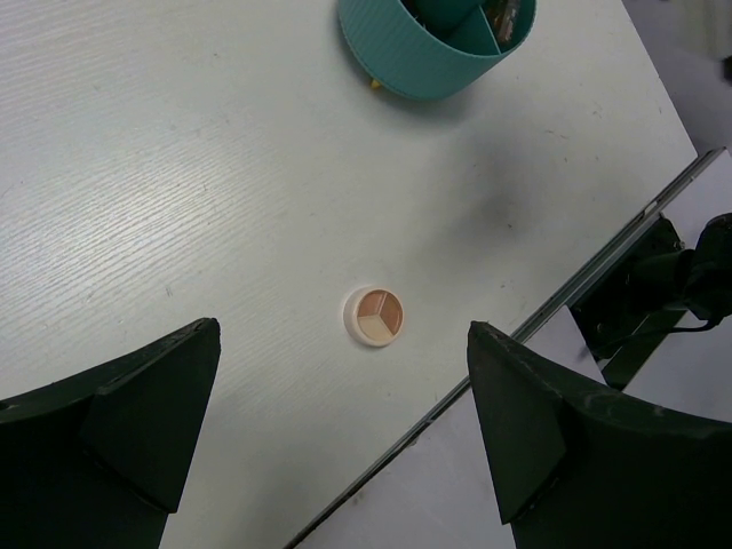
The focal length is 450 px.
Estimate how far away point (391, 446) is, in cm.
37.2
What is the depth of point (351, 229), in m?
0.380
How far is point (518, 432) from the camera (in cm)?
10.1
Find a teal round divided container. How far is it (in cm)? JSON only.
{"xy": [420, 65], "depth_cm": 34.6}
